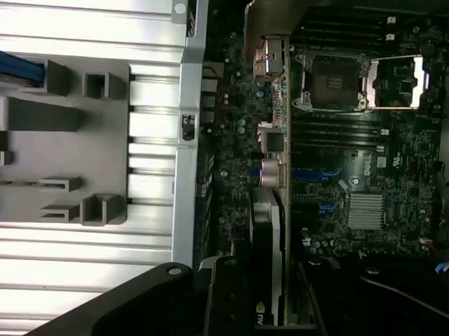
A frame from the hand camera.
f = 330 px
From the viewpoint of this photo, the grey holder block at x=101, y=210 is 39.4 cm away.
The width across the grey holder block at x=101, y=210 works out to 5.5 cm.
